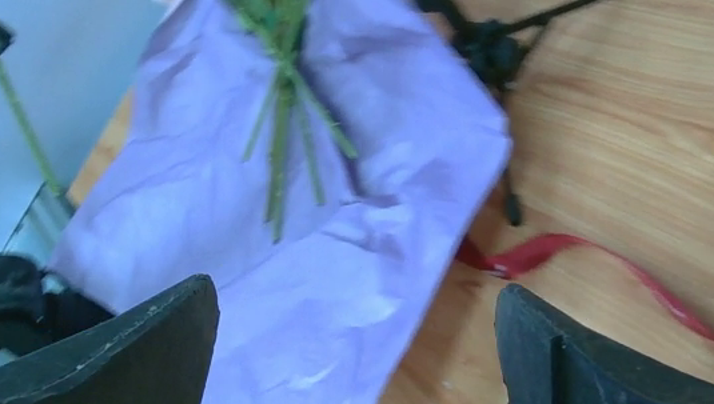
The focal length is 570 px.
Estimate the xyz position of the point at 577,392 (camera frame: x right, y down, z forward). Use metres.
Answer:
(0.033, 0.028, 0.082)

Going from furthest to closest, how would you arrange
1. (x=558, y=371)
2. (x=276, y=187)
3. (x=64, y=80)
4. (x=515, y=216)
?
(x=64, y=80) > (x=276, y=187) > (x=515, y=216) > (x=558, y=371)

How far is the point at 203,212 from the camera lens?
60.2 cm

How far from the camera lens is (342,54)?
51.6cm

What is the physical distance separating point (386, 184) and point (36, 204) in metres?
0.62

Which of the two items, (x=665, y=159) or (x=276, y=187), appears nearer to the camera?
(x=665, y=159)

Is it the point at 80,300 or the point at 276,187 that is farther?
the point at 80,300

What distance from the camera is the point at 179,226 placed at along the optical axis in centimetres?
61.3

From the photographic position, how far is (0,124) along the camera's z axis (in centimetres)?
77.9

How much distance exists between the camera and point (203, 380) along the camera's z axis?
136 mm

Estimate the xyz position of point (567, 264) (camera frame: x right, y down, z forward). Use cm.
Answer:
(13.9, 4.1, 37.0)

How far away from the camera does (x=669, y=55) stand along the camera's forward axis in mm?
378

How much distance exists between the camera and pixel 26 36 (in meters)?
0.75

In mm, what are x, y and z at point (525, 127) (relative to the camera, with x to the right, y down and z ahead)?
(125, -55, 423)

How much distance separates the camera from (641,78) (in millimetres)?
384

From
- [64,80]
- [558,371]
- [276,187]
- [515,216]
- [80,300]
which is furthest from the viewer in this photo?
[64,80]

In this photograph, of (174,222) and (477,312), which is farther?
(174,222)

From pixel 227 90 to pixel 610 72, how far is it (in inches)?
15.09

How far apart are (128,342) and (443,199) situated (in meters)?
0.30

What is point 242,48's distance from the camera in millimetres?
602

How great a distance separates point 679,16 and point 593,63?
61 mm

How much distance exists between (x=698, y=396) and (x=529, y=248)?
1.028 ft
